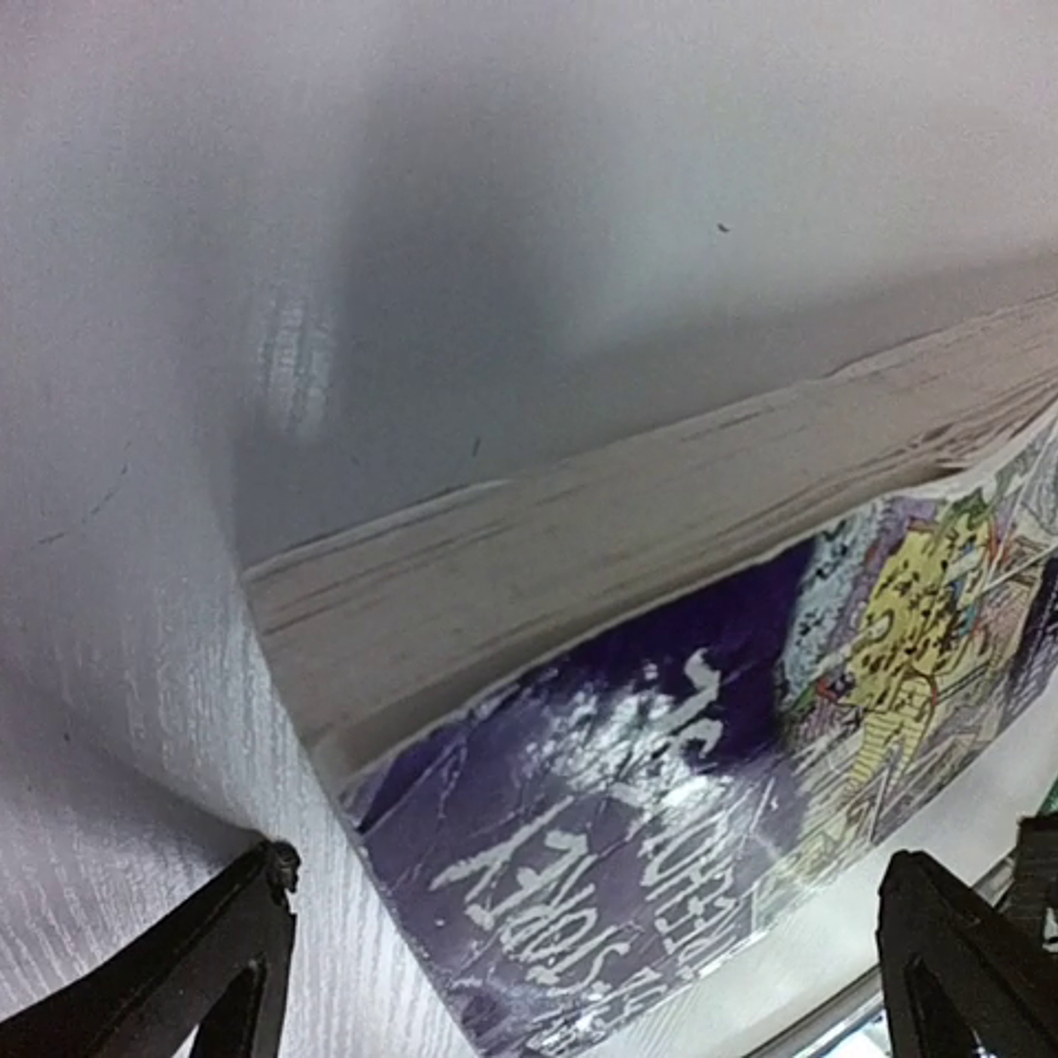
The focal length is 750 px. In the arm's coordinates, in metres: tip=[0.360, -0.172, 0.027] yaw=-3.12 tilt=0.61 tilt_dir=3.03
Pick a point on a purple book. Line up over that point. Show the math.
Purple book: at (642, 799)
Going straight down, the gripper lands at: (589, 902)
Gap right in the image ~ 0.006 m
Gap up in the image ~ 0.020 m
Image right, in the arm's axes = (cos(yaw), sin(yaw)) = (cos(-3.12), sin(-3.12)) = (-1.000, -0.022)
Image up, in the arm's axes = (-sin(yaw), cos(yaw)) = (0.022, -1.000)
Move = gap right * image right + gap up * image up = 0.006 * (-1.000, -0.022) + 0.020 * (0.022, -1.000) = (-0.006, -0.020) m
Target = tip + move = (0.360, -0.172) + (-0.006, -0.020) = (0.354, -0.192) m
Distance to move = sqrt((-0.006)**2 + (-0.020)**2) = 0.021 m
Lined up before the move (within 0.02 m)? 0.021 >= 0.02, so no
